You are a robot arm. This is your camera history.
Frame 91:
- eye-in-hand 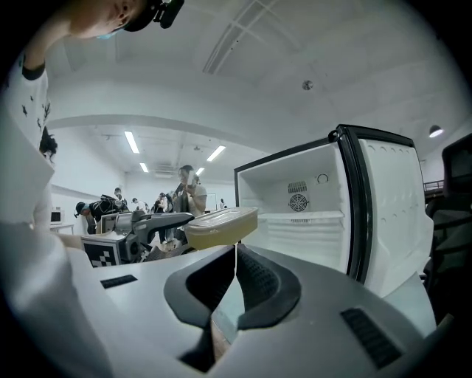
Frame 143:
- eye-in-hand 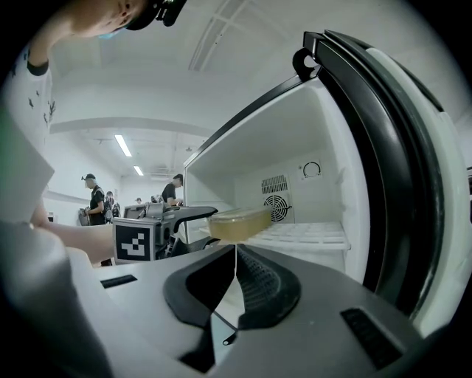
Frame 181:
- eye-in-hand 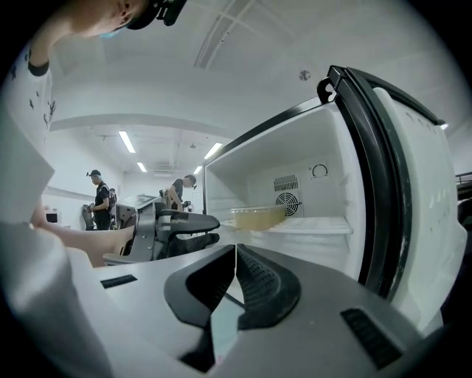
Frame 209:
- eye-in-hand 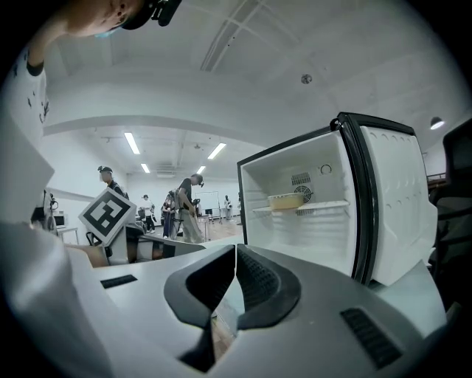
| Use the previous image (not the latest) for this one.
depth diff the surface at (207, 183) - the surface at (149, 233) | 23.4 cm |
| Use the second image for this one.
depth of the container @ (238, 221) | 19.2 cm |
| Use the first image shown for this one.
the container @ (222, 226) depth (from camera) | 18.0 cm |
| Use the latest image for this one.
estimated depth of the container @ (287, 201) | 33.4 cm |
